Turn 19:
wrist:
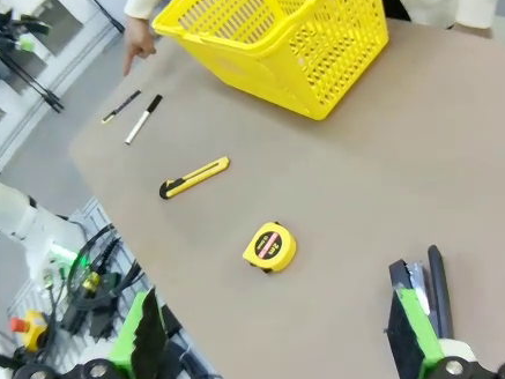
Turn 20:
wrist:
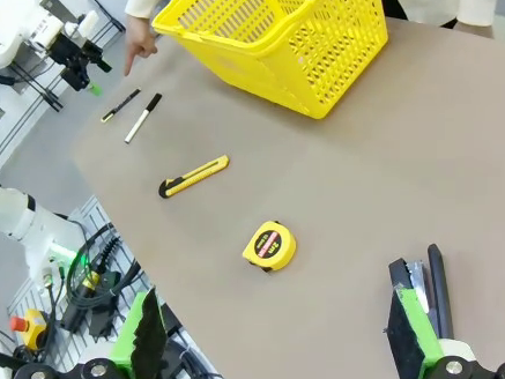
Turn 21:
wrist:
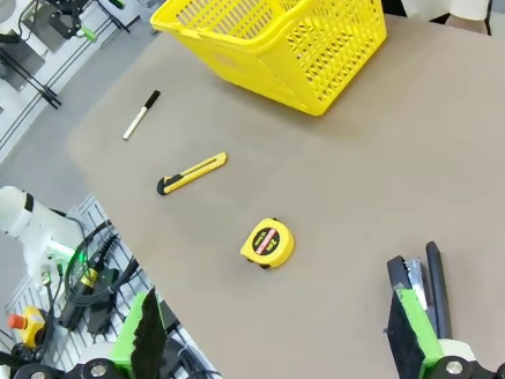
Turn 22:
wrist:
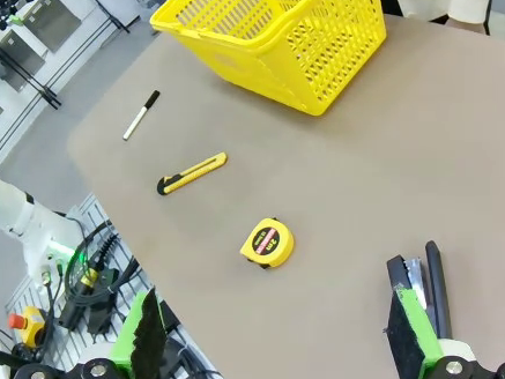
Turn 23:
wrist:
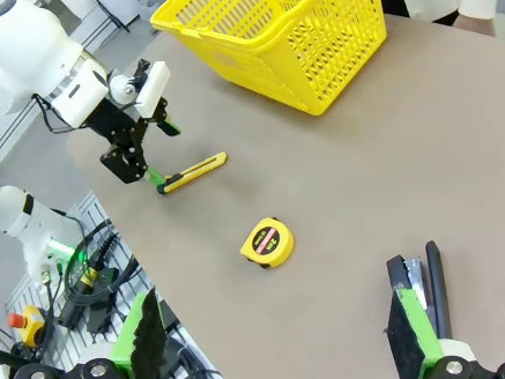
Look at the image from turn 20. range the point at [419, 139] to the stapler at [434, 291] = 0.21 m.
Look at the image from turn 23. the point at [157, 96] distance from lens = 0.51 m.
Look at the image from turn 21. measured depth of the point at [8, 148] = 4.19 m.
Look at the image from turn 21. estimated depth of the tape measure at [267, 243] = 0.52 m.
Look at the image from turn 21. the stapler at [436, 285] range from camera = 0.37 m.
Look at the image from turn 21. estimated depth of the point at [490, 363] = 0.33 m.
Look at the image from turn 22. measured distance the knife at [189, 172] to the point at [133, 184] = 0.16 m.
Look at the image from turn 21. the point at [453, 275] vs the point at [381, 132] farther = The point at [381, 132].
